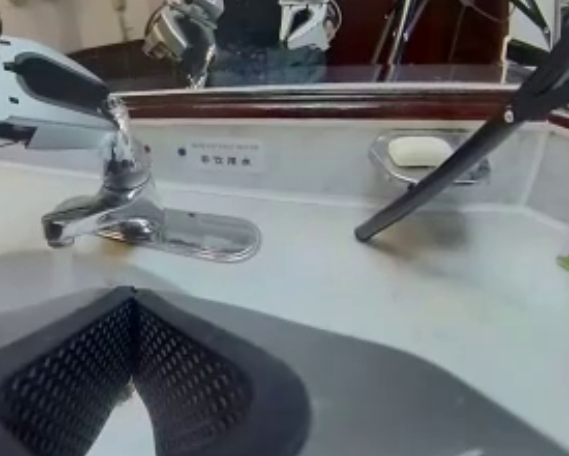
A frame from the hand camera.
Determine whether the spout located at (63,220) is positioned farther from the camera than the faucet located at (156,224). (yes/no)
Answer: No
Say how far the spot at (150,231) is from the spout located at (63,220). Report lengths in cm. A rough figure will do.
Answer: Approximately 12cm
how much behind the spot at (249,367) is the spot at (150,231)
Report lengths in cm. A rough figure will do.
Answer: Approximately 25cm
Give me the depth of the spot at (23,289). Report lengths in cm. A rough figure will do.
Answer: Approximately 25cm
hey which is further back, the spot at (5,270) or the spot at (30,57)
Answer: The spot at (5,270)
